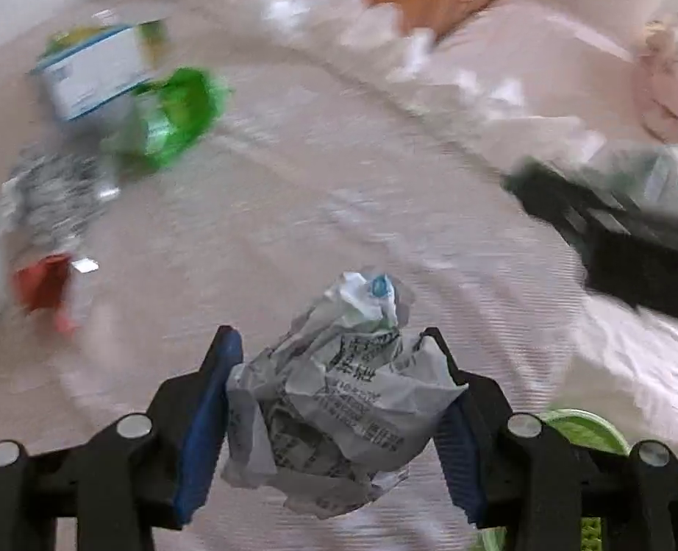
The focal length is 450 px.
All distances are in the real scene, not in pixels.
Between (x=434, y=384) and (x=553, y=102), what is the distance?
3.600 ft

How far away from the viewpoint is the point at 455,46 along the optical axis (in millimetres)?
989

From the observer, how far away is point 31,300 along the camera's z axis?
193mm

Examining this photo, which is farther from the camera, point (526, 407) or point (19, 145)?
point (19, 145)

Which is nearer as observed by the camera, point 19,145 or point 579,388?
point 19,145

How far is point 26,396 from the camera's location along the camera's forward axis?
0.622 ft

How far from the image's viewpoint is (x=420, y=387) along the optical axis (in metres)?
0.091

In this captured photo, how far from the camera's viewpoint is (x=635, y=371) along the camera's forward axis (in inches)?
24.42

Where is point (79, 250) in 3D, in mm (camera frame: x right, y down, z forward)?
(-153, -12, 236)

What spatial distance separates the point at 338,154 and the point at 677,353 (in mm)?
755

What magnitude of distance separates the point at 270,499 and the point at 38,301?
0.152 m

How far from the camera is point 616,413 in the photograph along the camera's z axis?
0.595 meters

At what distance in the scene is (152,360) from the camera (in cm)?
21.5

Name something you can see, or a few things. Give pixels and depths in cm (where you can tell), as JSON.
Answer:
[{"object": "bed", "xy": [320, 226], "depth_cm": 26.9}, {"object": "green wrapper", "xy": [173, 116]}, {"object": "crumpled grey paper ball", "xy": [343, 403], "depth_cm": 8.9}, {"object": "small box", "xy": [93, 72], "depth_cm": 22.5}, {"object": "foil scrap", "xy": [56, 190], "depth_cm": 25.1}]

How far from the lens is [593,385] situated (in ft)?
2.002

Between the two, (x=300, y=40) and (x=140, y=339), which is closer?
(x=140, y=339)

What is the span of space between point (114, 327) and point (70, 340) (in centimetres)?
2.7

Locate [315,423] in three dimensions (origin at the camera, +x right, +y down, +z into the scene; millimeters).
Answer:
(-5, 31, 91)
